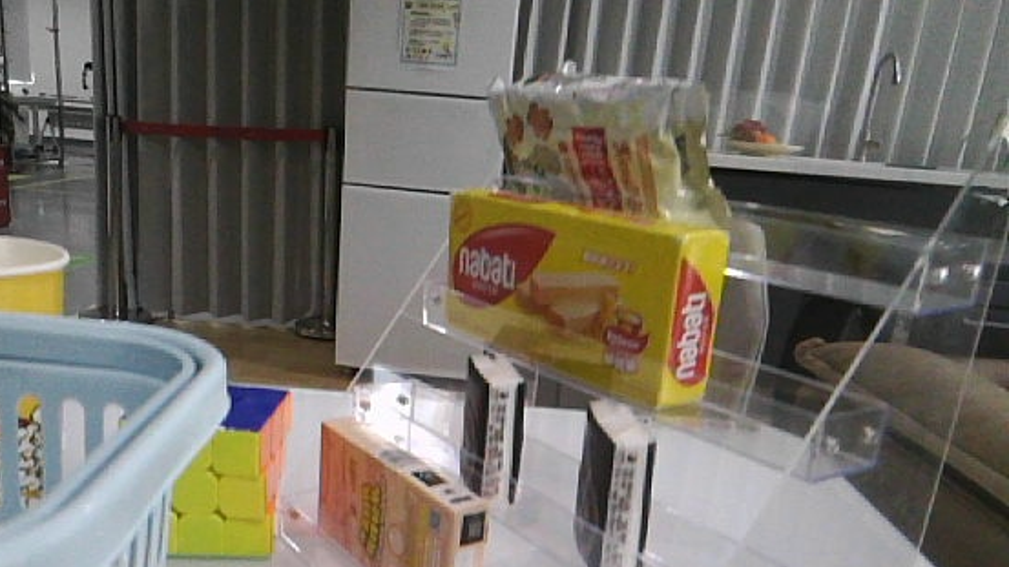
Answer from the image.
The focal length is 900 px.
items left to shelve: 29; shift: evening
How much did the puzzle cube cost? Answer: Can't tell from the photo.
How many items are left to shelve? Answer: There are 29 items left to shelve.
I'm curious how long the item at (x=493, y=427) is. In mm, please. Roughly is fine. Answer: 82
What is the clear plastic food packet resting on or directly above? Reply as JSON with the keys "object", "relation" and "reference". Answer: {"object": "clear plastic food packet", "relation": "above", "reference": "Nabati box"}
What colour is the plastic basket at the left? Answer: The basket is light blue.
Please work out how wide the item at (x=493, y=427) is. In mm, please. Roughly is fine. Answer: 36
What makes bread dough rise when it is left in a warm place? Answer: Yeast producing gas.
